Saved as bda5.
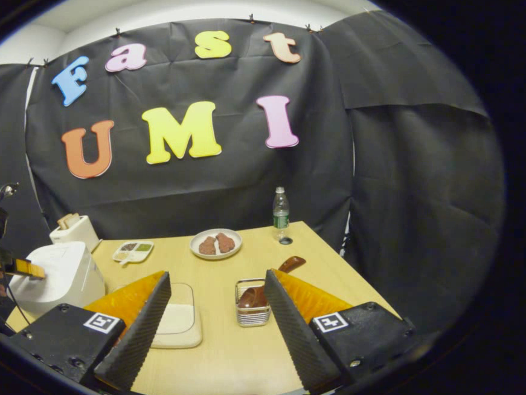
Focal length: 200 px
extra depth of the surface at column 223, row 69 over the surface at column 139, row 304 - 0.696 metres.
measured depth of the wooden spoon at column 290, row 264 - 0.580 metres.
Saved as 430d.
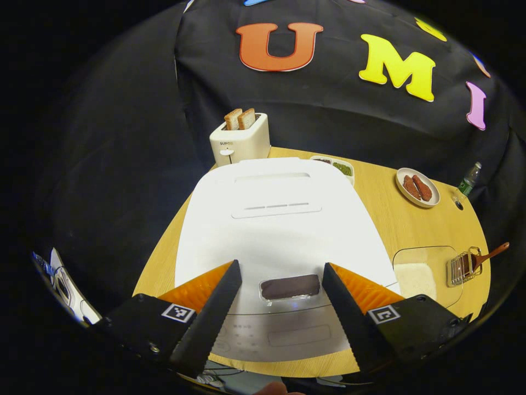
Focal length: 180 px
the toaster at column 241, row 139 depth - 0.376 metres.
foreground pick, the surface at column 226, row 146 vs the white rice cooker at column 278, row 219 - The white rice cooker at column 278, row 219.
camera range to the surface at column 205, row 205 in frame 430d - 0.214 metres.
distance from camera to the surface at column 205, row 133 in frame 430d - 0.674 metres.
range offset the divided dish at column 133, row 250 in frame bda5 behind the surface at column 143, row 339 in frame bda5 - 0.547 metres.
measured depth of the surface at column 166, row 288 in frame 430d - 0.275 metres.
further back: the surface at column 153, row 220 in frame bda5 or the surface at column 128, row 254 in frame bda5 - The surface at column 153, row 220 in frame bda5.
